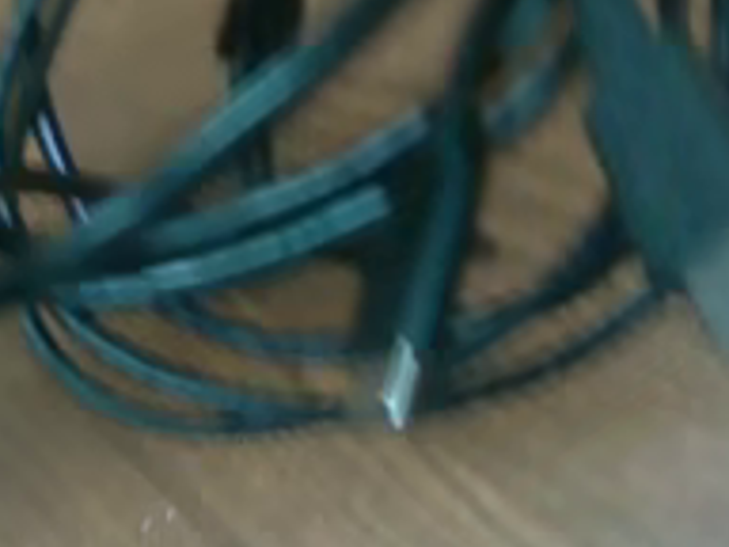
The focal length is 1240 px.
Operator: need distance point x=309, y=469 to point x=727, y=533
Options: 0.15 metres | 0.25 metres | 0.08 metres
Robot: 0.15 metres
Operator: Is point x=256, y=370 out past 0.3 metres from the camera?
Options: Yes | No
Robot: Yes
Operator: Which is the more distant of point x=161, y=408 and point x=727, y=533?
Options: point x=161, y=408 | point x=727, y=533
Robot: point x=161, y=408
